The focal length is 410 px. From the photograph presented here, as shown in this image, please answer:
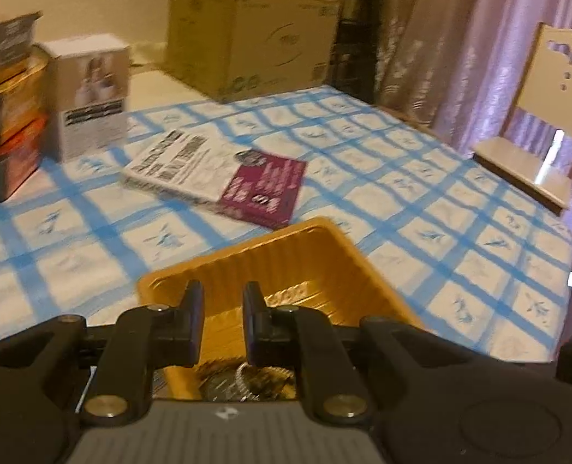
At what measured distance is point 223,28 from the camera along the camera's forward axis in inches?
31.94

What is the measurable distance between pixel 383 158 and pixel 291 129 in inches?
8.11

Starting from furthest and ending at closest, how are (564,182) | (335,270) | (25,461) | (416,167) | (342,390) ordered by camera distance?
(564,182) → (416,167) → (335,270) → (342,390) → (25,461)

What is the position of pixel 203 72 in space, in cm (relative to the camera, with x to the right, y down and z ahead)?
(-19.3, -38.2, 90.7)

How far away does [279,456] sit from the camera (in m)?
0.05

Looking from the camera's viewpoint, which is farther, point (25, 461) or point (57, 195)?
point (57, 195)

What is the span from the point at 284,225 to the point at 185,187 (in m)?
0.15

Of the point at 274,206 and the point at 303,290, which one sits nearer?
the point at 303,290

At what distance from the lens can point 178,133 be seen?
0.69m

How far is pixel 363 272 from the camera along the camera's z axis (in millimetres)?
393

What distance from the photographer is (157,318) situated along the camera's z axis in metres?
0.10

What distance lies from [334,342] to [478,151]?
133.8cm

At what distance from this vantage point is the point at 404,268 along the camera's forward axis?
55.5cm

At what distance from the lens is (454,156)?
0.95 metres

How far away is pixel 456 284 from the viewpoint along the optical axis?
0.55 m

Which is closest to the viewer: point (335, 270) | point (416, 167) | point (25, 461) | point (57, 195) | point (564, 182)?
point (25, 461)

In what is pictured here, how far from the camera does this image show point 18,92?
42.9 cm

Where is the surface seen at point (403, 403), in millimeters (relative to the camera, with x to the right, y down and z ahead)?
(21, 29, 63)

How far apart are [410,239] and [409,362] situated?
56.5 centimetres

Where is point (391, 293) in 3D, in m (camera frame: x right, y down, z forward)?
(0.100, 0.058, 0.372)

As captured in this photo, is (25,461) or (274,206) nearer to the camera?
(25,461)

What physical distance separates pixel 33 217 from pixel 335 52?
1478 millimetres

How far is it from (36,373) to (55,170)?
1.948ft
